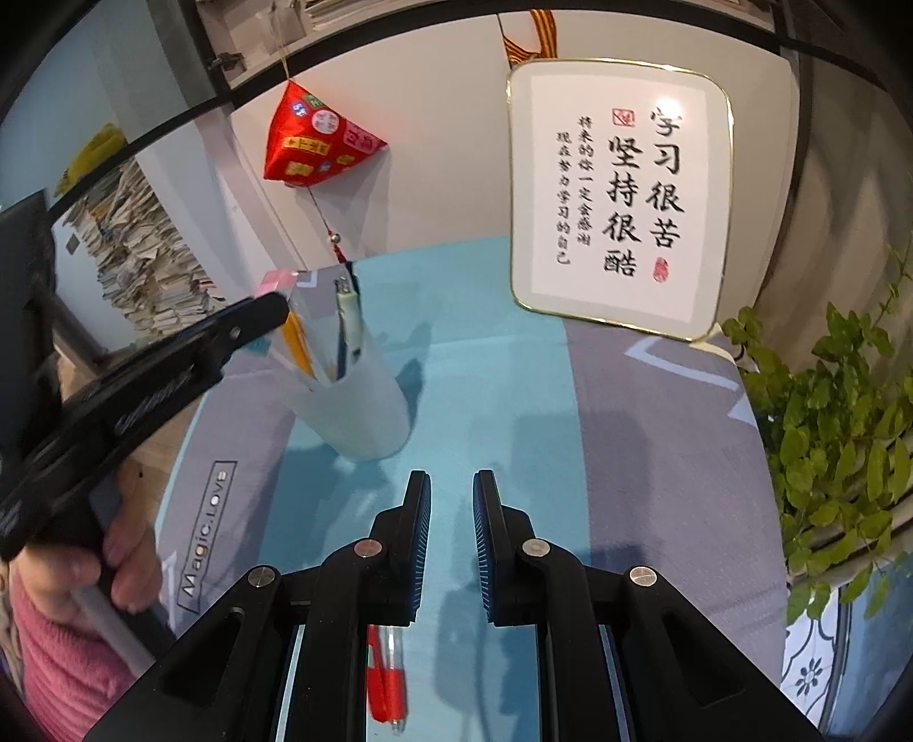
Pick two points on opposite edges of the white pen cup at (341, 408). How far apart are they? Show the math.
True size ≈ 6.9 cm
Opposite edges: (307, 425), (396, 382)
Size in pixels = sqrt((396 - 307)^2 + (425 - 382)^2) = 99 px
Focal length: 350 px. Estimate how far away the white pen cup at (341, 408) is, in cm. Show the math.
Depth = focal length * true size / size in pixels = 350 * 6.9 / 99 = 24.4 cm
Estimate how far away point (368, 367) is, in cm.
21.3
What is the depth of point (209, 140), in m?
0.412
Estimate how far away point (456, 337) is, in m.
0.326
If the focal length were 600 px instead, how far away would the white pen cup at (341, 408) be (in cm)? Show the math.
Depth = focal length * true size / size in pixels = 600 * 6.9 / 99 = 41.8 cm
